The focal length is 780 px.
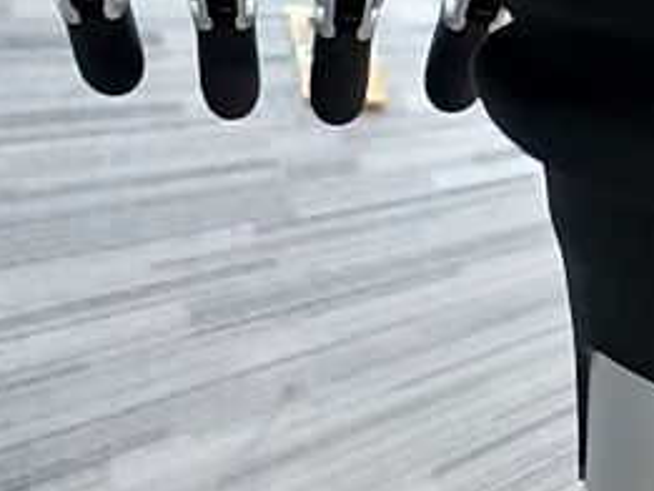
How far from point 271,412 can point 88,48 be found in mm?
568

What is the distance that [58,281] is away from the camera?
2.026ft

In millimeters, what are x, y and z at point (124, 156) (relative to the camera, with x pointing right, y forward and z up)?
(-178, 678, 79)

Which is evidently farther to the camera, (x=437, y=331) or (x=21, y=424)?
(x=437, y=331)

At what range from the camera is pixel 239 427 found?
0.678m

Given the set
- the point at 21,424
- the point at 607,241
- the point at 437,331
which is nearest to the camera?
the point at 607,241

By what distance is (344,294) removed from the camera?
77.6 cm

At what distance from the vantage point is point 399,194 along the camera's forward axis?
848mm

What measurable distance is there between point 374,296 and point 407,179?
0.480 feet

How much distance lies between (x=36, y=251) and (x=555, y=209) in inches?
23.85

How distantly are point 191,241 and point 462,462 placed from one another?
0.364m

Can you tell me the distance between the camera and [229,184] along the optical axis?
2.403 ft

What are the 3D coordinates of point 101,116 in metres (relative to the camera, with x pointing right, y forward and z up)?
(-0.197, 0.674, 0.114)

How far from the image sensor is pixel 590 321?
63mm

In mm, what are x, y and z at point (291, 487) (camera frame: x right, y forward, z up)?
(-31, 693, -216)

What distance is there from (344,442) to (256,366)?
11.6 cm

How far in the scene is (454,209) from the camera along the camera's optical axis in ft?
2.911

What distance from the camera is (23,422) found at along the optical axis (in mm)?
577

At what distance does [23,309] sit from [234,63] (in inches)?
18.79

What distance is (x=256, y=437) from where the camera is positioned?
26.96 inches

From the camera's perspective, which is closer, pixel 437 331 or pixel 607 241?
pixel 607 241

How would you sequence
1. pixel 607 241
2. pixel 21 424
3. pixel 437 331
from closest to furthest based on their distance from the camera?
pixel 607 241 → pixel 21 424 → pixel 437 331
